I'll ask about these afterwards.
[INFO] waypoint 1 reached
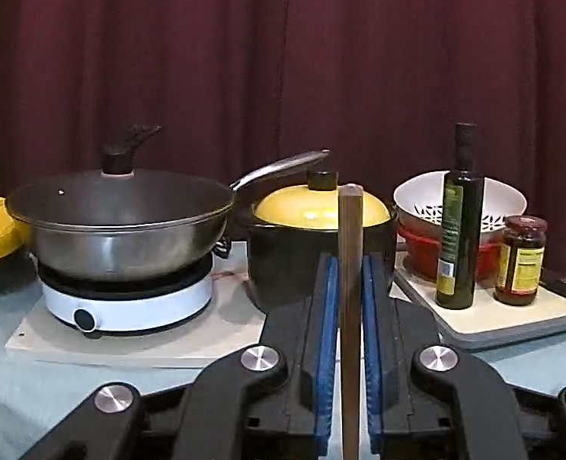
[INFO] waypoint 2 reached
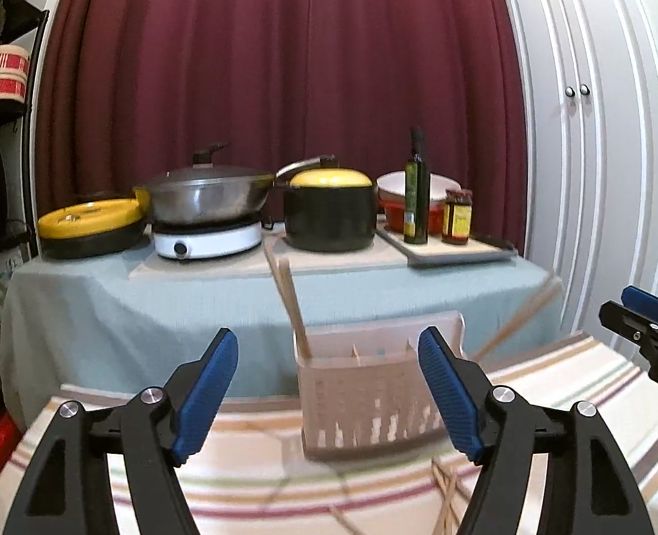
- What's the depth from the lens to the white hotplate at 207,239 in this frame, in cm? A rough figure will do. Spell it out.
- fifty-six centimetres
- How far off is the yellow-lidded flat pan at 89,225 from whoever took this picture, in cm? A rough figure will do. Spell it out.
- forty-nine centimetres
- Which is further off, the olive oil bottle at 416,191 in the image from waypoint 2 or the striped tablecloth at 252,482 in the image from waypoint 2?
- the olive oil bottle
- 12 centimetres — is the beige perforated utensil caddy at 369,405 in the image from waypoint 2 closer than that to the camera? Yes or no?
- no
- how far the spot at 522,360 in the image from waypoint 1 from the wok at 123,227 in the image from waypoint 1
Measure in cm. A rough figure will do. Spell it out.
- fifty-two centimetres
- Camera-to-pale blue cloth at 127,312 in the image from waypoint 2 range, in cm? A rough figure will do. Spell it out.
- forty-six centimetres
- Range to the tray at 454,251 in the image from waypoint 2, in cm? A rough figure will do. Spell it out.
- sixty-three centimetres
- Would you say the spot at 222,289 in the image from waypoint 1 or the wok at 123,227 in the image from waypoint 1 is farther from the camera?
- the spot at 222,289 in the image from waypoint 1
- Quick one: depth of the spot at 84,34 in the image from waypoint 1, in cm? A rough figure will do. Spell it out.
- eighty-five centimetres
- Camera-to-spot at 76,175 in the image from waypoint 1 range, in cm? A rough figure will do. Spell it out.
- sixty centimetres
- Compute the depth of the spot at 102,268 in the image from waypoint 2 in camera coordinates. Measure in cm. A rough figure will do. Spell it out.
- forty-nine centimetres
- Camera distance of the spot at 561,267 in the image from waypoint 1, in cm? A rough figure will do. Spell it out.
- ninety-one centimetres
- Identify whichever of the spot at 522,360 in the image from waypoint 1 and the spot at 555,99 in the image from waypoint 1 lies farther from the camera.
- the spot at 555,99 in the image from waypoint 1
